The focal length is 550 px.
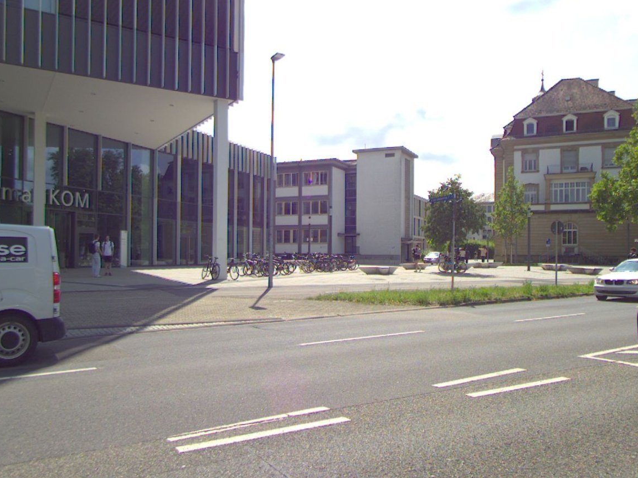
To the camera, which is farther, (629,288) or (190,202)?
(190,202)

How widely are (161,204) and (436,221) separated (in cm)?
1916

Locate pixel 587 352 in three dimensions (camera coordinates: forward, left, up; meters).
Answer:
(7.55, -3.69, -1.50)

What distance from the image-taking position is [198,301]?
14561mm

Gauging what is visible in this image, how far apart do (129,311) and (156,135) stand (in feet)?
78.0

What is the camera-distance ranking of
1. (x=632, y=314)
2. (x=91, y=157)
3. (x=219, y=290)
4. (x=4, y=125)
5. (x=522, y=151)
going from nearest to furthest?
1. (x=632, y=314)
2. (x=219, y=290)
3. (x=4, y=125)
4. (x=91, y=157)
5. (x=522, y=151)

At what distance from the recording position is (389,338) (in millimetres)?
8687

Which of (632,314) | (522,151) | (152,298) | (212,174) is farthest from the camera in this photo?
(522,151)

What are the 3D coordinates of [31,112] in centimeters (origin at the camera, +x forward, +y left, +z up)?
(2770, 1477, 625)

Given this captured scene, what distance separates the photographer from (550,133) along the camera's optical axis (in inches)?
2628

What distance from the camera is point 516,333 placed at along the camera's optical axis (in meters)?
9.25

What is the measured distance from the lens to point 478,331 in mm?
9501

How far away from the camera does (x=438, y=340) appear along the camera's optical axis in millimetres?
8610

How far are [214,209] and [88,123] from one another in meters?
11.2

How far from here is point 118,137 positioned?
34828mm

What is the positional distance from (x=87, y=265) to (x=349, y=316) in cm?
631

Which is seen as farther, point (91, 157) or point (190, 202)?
point (190, 202)

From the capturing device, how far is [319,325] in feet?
34.7

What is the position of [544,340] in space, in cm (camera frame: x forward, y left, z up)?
(849, -349, -151)

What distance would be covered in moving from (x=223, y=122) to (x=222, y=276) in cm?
701

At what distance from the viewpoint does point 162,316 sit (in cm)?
1210

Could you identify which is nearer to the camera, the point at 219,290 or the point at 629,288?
the point at 629,288

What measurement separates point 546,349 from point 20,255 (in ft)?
24.2
